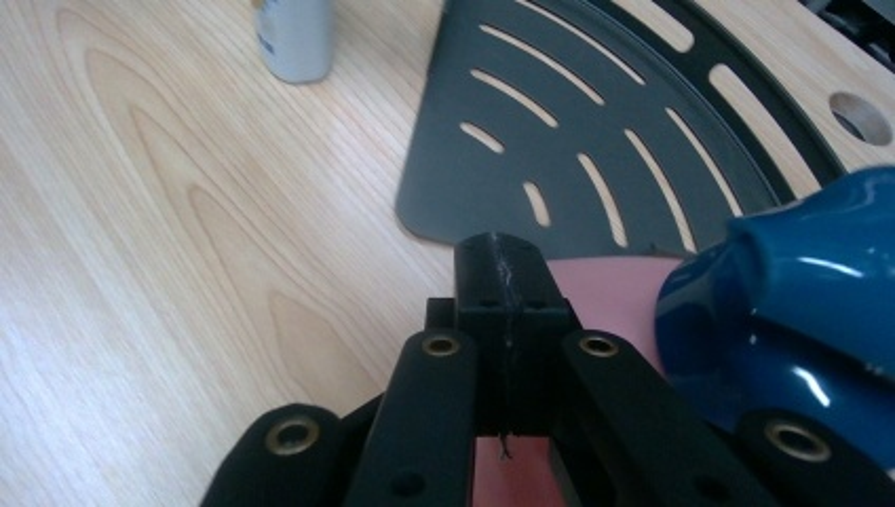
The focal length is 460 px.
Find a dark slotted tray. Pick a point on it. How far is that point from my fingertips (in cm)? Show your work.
Where the fingertips would meet: pixel (483, 279), depth: about 11.2 cm
Dark slotted tray: pixel (585, 151), depth: about 24.9 cm
Ahead = object depth - fingertip depth = 24.9 - 11.2 = 13.7 cm
Right of the fingertips: about 6.7 cm
Down from the fingertips: about -6.2 cm
Straight-line distance = sqrt(ahead^2 + right^2 + down^2) = sqrt(13.7^2 + 6.7^2 + (-6.2)^2) = 16.5 cm
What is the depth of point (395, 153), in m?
0.221
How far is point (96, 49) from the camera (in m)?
0.210
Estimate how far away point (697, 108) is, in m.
0.287
